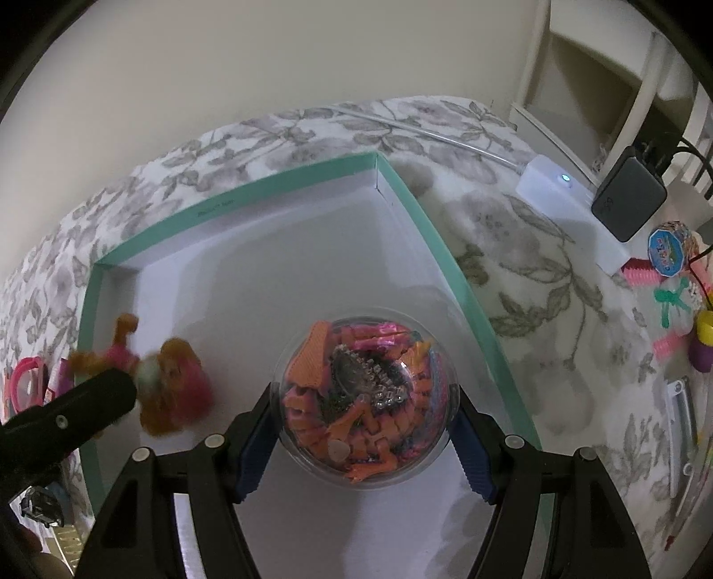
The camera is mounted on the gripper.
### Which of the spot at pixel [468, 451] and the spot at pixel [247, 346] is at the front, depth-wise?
The spot at pixel [468, 451].

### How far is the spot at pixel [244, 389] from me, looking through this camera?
About 125 millimetres.

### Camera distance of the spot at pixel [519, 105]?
About 279 millimetres.

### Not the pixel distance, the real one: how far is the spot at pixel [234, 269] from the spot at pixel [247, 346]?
About 53 millimetres.

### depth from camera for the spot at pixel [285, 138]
About 224 millimetres.

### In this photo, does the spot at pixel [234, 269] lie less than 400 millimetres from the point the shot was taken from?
Yes.

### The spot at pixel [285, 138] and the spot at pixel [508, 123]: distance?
About 360 millimetres.

